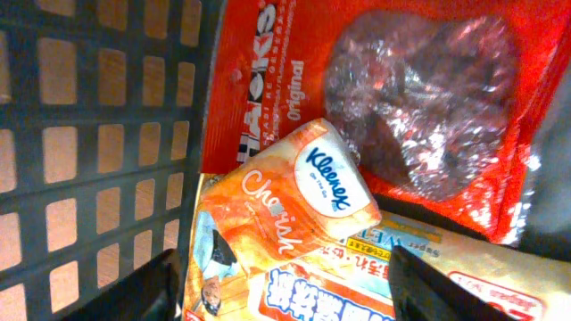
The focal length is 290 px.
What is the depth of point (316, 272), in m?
0.164
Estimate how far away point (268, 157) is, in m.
0.142
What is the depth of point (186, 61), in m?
0.175
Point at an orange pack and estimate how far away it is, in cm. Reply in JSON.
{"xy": [292, 201], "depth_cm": 13.7}
